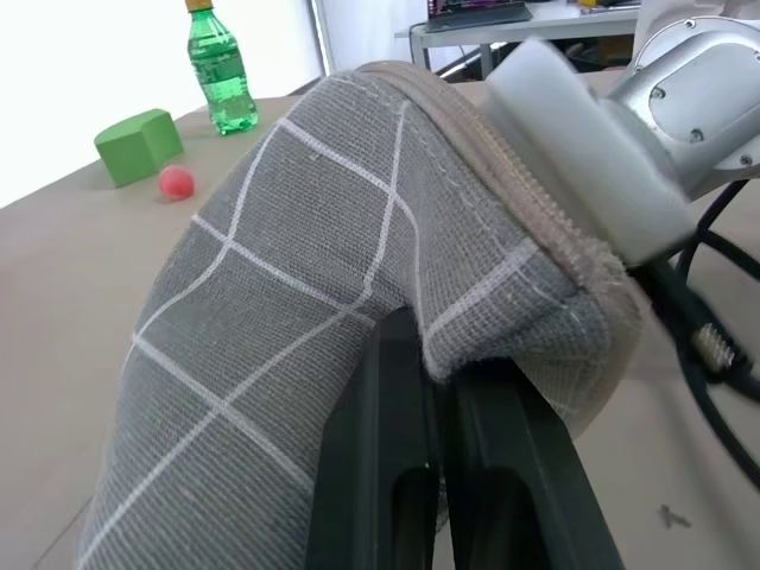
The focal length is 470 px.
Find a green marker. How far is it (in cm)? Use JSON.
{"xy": [211, 46], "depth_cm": 55.8}
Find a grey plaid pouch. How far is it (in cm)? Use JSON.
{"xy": [381, 198], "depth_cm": 9.6}
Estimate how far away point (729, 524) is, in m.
0.141
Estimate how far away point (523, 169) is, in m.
0.071
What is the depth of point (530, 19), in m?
1.169
